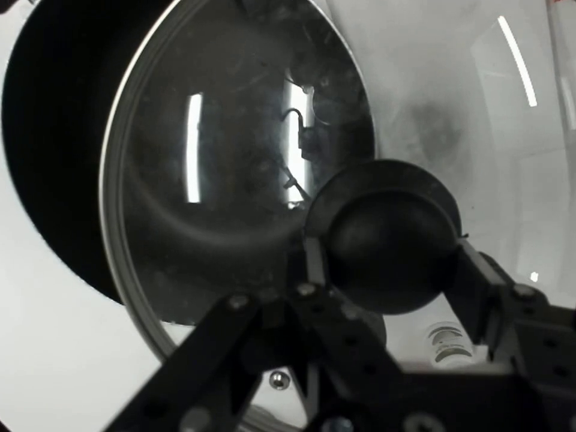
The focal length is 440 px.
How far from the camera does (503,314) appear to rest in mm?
117

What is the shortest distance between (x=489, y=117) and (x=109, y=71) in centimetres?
30.5

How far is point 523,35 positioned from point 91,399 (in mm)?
558

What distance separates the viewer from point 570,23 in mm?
311

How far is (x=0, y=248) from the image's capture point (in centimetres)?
46.0

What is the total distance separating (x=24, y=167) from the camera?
1.102 ft

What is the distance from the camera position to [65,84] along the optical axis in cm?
34.2

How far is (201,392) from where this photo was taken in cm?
8.7

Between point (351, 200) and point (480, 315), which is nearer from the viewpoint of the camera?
point (480, 315)

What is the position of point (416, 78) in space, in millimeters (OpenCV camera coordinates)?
(99, -106, 337)

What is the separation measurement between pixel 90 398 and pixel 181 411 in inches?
19.81

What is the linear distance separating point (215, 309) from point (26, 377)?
20.07 inches

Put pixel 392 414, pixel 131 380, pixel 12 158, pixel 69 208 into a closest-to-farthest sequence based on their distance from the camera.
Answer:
1. pixel 392 414
2. pixel 12 158
3. pixel 69 208
4. pixel 131 380

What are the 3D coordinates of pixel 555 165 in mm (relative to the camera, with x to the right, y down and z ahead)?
(214, -40, 345)

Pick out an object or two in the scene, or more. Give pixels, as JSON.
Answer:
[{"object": "lid glass", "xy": [243, 137]}]

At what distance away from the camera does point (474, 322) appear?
0.139 meters

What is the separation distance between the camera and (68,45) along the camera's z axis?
32.4 cm

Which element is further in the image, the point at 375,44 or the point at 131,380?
the point at 131,380
